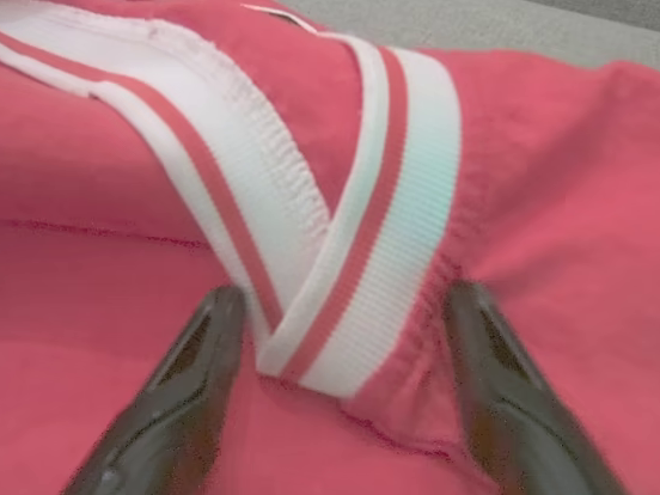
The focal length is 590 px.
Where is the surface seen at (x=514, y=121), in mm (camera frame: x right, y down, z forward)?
(34, -23, 109)

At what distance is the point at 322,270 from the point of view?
0.323 feet

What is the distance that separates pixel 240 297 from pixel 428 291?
0.033m

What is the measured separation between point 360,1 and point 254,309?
0.549 ft

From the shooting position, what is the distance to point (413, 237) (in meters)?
0.102

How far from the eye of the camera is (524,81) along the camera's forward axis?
11.5cm

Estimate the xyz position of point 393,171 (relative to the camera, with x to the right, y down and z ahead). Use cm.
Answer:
(1.1, -1.3, 10.2)

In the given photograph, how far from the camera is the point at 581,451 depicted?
71 mm

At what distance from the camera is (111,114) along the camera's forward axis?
108mm

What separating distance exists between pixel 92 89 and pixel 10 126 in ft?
0.055

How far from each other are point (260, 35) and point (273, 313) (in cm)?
5.7

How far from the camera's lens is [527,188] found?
0.107 metres

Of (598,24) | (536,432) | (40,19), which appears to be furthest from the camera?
(598,24)

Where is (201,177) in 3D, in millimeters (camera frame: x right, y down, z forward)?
(-22, -12, 102)

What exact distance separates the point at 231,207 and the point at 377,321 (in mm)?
32

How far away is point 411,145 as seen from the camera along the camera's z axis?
4.08 inches

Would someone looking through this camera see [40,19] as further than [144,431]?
Yes

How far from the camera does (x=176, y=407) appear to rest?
3.19 inches

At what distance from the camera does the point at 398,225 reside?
0.102 m

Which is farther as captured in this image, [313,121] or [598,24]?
[598,24]

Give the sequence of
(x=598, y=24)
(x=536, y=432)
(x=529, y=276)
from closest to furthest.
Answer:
(x=536, y=432), (x=529, y=276), (x=598, y=24)
